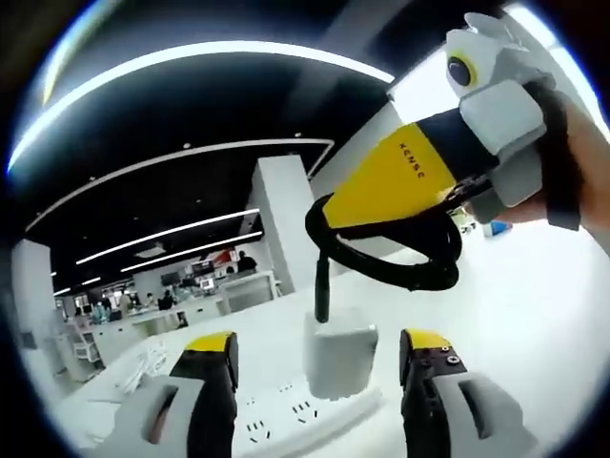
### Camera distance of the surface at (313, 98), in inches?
Estimated at 82.4in.

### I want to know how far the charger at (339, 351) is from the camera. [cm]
Close to 9.2cm.

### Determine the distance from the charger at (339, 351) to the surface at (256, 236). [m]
About 5.218m.

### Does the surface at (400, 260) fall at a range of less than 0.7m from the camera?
No

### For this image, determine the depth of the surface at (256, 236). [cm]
508.5cm or so.

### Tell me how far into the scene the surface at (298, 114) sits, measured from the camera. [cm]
Around 233.5cm.

